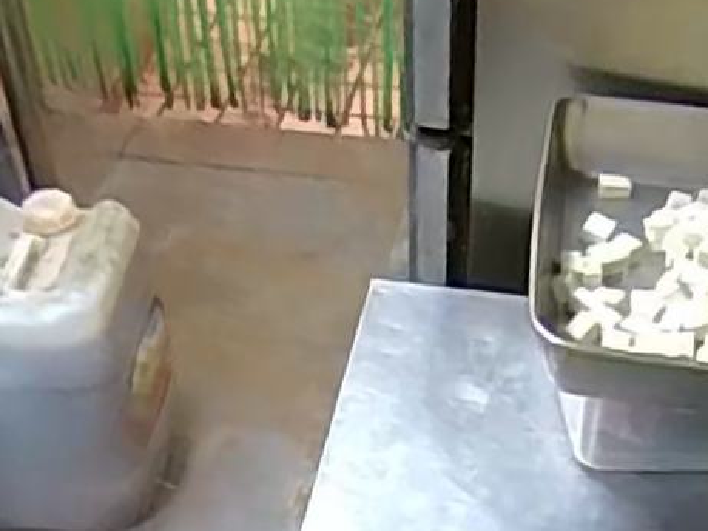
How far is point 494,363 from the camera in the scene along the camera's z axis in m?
0.826

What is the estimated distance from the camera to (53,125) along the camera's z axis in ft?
7.443

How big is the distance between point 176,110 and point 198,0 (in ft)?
1.097

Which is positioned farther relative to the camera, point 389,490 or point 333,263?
point 333,263

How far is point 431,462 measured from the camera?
761 millimetres

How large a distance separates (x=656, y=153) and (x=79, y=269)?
0.816 metres

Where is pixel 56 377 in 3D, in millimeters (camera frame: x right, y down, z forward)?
(-340, 131, 1394)

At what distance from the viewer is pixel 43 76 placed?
2289mm

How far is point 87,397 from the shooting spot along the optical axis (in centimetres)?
140.2

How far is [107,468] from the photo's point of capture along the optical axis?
146.7 centimetres

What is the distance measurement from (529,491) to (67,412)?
2.694 feet

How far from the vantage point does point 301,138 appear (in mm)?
2228

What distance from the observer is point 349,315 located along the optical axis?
1693 mm

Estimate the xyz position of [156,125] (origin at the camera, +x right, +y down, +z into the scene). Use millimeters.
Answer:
(-355, -251, 2230)

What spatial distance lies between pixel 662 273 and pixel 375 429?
0.217 metres

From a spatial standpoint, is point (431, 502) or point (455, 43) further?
point (455, 43)

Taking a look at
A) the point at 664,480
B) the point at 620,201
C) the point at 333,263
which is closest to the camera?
the point at 664,480

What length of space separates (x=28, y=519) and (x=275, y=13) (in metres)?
1.252

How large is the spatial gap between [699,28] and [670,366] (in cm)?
59.0

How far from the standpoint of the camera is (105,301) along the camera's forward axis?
141.4cm

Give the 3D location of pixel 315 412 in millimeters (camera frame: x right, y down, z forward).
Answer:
(-53, 208, 1656)

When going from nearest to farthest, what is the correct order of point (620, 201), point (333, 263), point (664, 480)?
point (664, 480)
point (620, 201)
point (333, 263)
